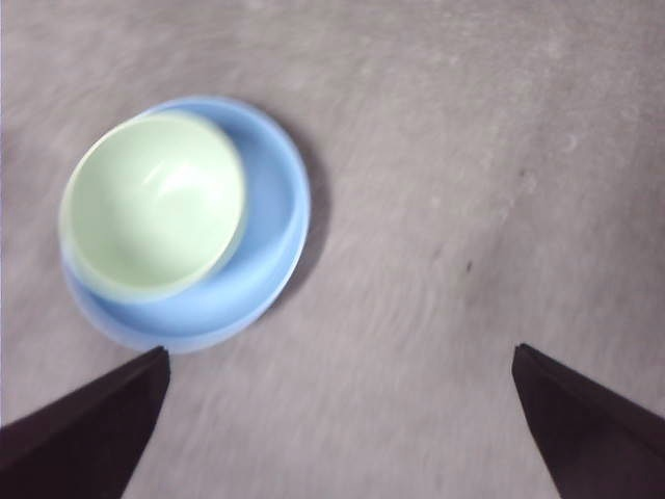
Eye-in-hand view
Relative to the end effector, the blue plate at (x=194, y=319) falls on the left.
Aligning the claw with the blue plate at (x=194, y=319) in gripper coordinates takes 11cm to the left and 11cm down.
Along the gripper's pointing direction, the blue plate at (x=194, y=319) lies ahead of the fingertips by 21cm.
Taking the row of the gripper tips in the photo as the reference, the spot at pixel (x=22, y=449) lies below it.
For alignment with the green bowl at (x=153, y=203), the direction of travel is left.
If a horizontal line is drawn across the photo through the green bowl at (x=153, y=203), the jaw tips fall below it.
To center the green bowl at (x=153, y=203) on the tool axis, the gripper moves 15cm to the left and 3cm down.
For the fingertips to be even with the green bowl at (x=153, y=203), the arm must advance 26cm.
